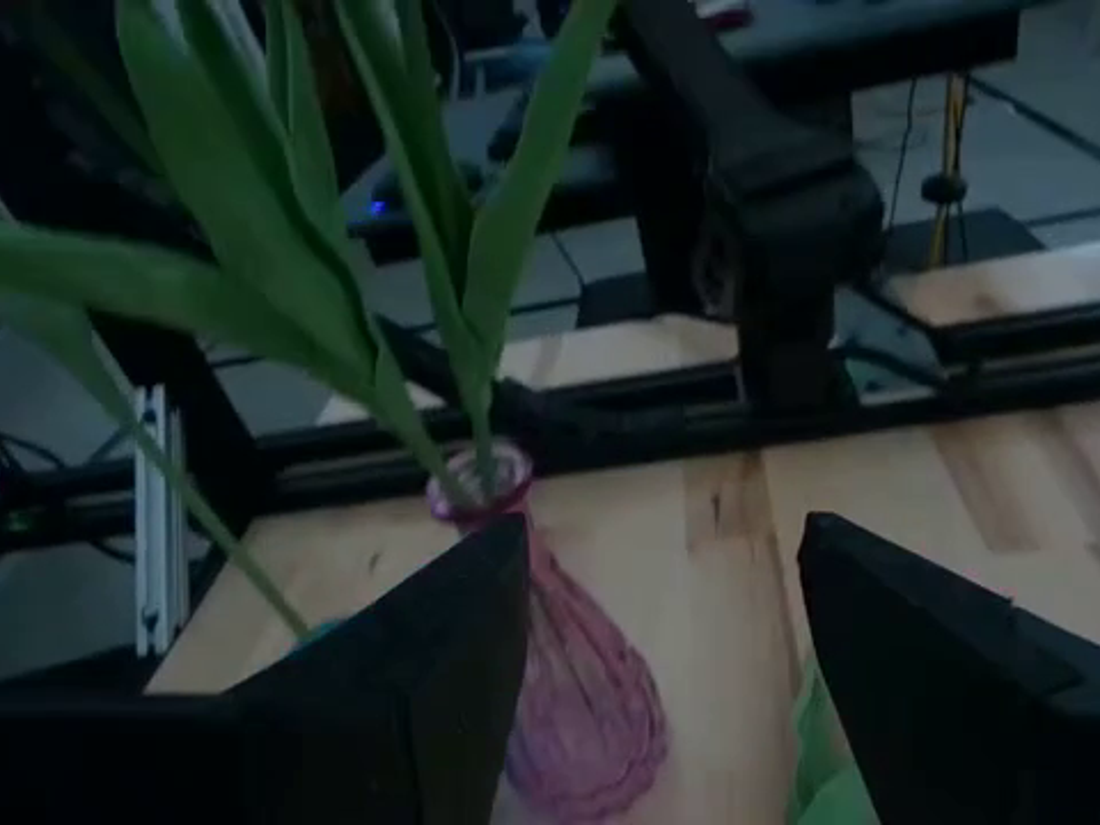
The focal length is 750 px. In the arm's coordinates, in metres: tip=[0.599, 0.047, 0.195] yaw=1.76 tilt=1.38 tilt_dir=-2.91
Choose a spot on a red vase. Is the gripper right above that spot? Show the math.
Red vase: pixel (587, 741)
Where the gripper would land: below the image
Gap right in the image: about -0.055 m
Gap up in the image: about 0.080 m
Image right, in the arm's axes = (cos(yaw), sin(yaw)) = (cos(1.76), sin(1.76)) = (-0.188, 0.982)
Image up, in the arm's axes = (-sin(yaw), cos(yaw)) = (-0.982, -0.188)
Move = gap right * image right + gap up * image up = -0.055 * (-0.188, 0.982) + 0.080 * (-0.982, -0.188) = (-0.068, -0.069) m
Target = tip + move = (0.599, 0.047) + (-0.068, -0.069) = (0.531, -0.022) m
Length of the move = sqrt((-0.068)^2 + (-0.069)^2) = 0.097 m
Lined up (within 0.02 m)? 0.097 >= 0.02, so no
